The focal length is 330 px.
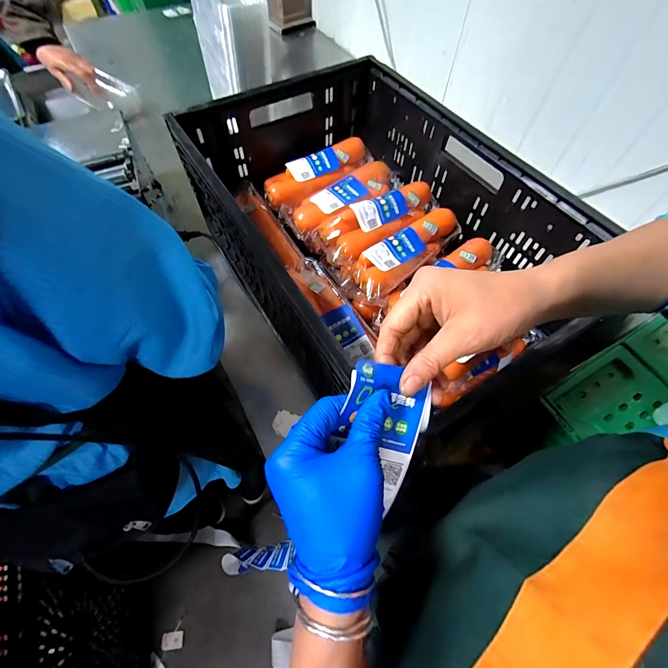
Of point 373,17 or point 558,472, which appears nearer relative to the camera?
point 558,472

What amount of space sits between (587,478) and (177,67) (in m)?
1.499

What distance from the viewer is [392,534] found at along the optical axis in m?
0.318

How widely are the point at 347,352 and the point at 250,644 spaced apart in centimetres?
109.2

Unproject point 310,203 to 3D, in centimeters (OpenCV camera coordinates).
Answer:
(-4.1, -23.7, 60.3)

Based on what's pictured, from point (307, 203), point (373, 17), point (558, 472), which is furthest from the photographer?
point (373, 17)

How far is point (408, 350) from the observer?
24.6cm

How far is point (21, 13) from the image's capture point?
81.5 centimetres

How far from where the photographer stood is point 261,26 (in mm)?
644

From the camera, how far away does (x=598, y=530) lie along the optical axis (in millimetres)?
175

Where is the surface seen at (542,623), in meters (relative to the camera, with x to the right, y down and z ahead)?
(0.098, 0.136, 0.153)

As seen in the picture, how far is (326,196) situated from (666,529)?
0.595 meters

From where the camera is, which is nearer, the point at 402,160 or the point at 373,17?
the point at 402,160

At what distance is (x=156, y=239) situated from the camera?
278 millimetres

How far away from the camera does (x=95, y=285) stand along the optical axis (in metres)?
0.234

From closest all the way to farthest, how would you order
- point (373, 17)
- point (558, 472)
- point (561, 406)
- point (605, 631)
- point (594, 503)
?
1. point (605, 631)
2. point (594, 503)
3. point (558, 472)
4. point (561, 406)
5. point (373, 17)

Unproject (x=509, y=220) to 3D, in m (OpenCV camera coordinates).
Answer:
(0.276, -0.179, 0.520)

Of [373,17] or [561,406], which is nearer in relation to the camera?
[561,406]

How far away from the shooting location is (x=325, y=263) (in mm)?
636

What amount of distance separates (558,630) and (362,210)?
0.532 metres

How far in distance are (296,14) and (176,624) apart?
81.68 inches

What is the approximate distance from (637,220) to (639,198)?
4.1 cm

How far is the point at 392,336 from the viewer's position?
231 mm
